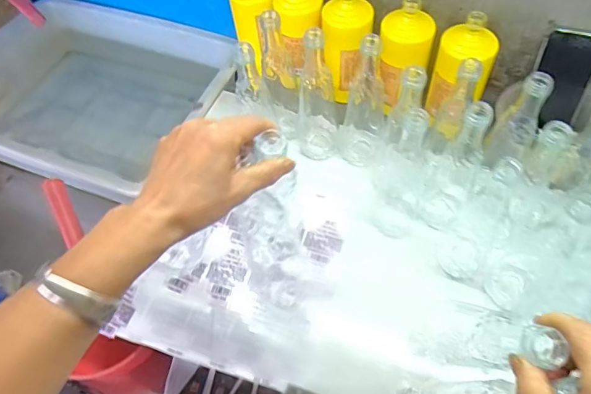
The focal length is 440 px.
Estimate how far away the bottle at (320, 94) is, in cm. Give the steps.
Endpoints: (317, 27), (317, 160)
Physical size ≈ 19.3 cm
Apparent size = 160 − 27 = 133 px
Depth = focal length × physical size ÷ apparent size = 440 × 19.3 ÷ 133 = 63.8 cm
